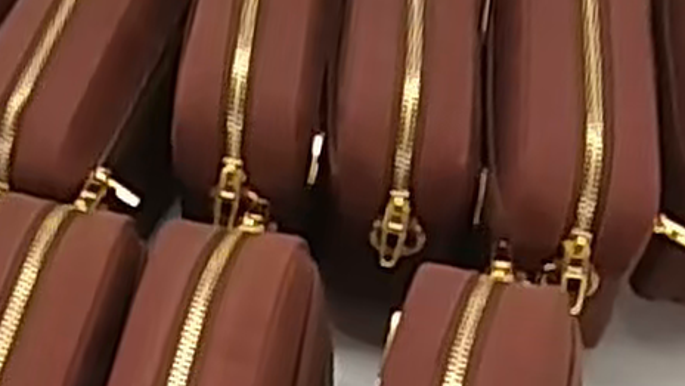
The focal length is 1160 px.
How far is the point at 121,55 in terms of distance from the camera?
498 millimetres

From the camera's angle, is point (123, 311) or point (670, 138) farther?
point (670, 138)

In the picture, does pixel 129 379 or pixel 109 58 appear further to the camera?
pixel 109 58

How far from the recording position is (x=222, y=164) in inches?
18.69

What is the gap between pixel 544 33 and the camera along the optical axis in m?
0.485

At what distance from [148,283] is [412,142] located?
121mm

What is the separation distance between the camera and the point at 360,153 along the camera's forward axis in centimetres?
46.7

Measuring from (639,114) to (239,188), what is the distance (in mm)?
162

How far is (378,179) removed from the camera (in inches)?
18.47

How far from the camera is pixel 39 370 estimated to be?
0.393 meters

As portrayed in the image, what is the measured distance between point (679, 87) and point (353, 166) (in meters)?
0.143

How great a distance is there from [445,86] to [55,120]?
158 millimetres

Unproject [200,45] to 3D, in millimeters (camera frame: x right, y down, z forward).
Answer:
(-60, -62, 483)

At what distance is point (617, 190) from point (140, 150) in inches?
7.92

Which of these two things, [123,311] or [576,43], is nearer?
[123,311]

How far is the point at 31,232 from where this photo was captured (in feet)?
1.393

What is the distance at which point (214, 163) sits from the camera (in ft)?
1.560

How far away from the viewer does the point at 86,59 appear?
484 millimetres

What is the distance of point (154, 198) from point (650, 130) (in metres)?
0.204

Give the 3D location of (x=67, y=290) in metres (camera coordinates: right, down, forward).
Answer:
(-0.099, 0.035, 0.411)

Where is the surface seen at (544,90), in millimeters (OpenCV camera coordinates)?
(80, -41, 468)
